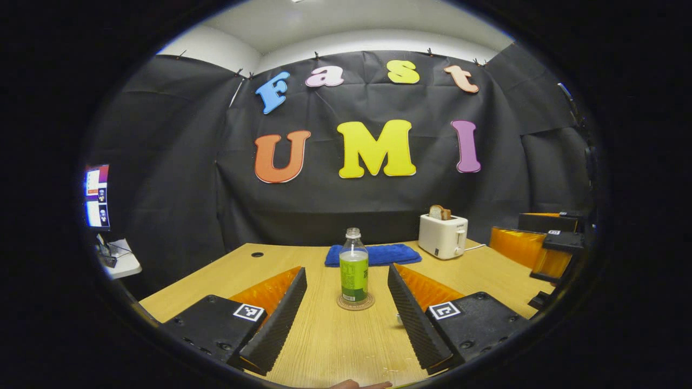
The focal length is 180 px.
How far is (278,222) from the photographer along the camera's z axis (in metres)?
0.739

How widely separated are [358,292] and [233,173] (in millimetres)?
825

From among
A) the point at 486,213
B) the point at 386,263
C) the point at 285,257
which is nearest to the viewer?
the point at 386,263

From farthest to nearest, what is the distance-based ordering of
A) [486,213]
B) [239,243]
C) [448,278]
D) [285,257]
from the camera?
[239,243], [486,213], [285,257], [448,278]

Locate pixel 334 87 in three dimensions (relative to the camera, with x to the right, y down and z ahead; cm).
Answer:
(-5.6, -65.5, 73.0)

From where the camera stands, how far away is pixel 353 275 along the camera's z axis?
0.294 metres

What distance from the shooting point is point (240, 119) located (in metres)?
0.767

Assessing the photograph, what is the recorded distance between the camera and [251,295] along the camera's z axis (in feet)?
0.286

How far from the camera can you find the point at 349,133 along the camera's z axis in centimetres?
70.7

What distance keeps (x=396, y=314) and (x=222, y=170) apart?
991mm

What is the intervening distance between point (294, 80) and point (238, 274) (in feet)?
3.668

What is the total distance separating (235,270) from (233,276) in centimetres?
4.4

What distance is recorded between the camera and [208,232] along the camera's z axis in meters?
0.657

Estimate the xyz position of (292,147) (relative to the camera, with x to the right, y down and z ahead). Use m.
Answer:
(-0.246, -0.269, 0.745)

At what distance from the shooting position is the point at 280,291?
103 mm

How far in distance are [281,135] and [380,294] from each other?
0.832m

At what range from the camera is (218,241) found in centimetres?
70.3

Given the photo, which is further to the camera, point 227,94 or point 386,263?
point 227,94

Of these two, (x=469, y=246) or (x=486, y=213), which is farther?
(x=486, y=213)

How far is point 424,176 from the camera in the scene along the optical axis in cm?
66.8

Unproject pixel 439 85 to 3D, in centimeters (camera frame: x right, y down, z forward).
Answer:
(50.7, -69.7, 63.8)

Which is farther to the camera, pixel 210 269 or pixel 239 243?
pixel 239 243

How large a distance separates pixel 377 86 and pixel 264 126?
2.072 ft
